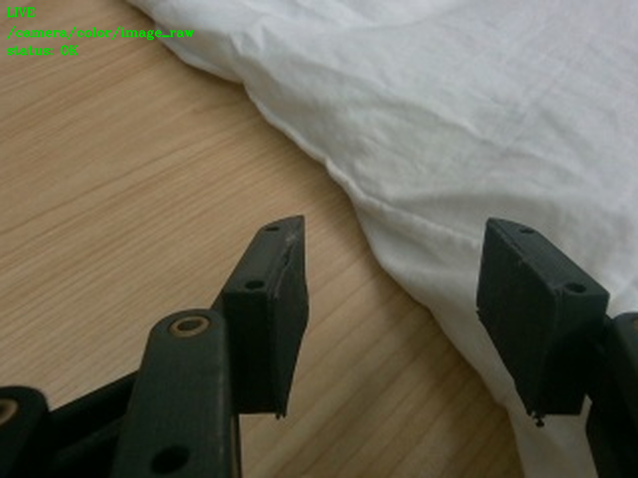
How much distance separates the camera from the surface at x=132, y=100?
Roughly 19.5 cm from the viewpoint.
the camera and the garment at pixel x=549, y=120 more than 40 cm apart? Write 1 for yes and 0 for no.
0
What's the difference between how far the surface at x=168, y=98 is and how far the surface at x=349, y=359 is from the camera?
Close to 5.9 cm.
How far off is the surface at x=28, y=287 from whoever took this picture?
14.9 cm from the camera.
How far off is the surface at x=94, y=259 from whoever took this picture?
Close to 15.4 cm.
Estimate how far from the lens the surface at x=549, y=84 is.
Roughly 18.8 cm from the viewpoint.
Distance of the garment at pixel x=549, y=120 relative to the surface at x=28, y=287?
20.5 cm
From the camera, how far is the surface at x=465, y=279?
12.9 cm, roughly.
